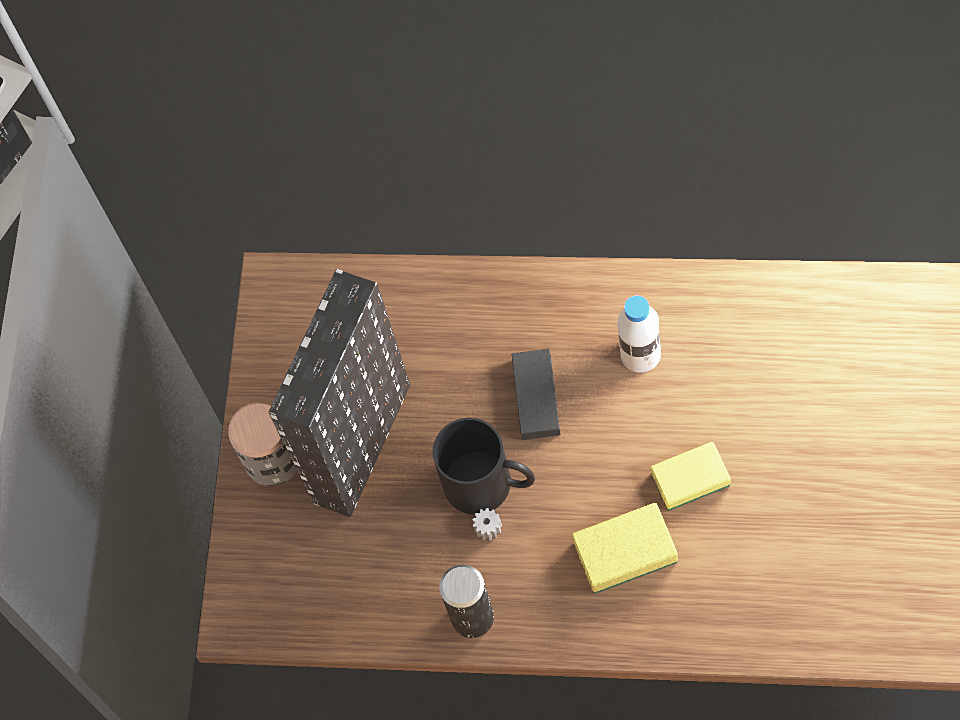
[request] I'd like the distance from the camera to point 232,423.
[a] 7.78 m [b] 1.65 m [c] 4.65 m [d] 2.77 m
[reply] d
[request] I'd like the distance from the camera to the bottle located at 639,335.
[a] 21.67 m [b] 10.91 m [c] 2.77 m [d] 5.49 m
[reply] c
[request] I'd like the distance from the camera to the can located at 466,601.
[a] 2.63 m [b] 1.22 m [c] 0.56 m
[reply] a
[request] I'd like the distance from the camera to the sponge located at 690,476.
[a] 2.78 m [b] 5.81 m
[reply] a
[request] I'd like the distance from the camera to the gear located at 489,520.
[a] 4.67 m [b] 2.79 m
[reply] b
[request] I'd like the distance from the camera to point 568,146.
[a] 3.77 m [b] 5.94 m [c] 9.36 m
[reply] a
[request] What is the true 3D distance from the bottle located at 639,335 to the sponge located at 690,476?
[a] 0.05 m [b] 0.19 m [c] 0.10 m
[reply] b
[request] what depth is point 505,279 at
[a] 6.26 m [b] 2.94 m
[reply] b
